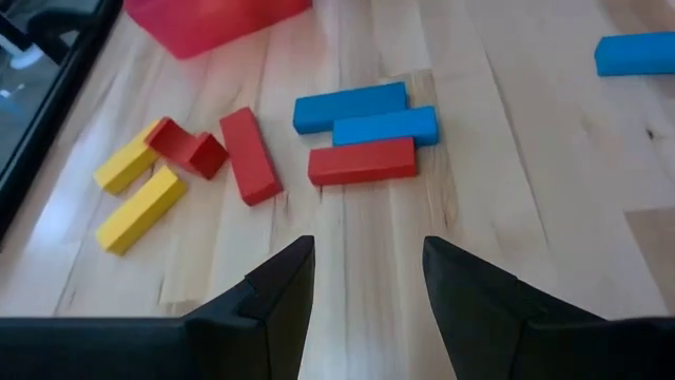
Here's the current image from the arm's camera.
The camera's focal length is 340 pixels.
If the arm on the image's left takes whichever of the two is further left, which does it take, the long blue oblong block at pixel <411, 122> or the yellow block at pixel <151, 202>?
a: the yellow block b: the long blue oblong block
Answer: a: the yellow block
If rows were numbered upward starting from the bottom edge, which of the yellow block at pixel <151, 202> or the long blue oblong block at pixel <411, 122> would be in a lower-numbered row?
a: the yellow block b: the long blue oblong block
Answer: a: the yellow block
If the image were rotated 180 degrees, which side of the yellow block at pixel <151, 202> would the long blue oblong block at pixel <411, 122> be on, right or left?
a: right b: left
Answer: b: left
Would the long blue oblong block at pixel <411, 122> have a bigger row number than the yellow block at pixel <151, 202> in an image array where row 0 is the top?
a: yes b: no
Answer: b: no
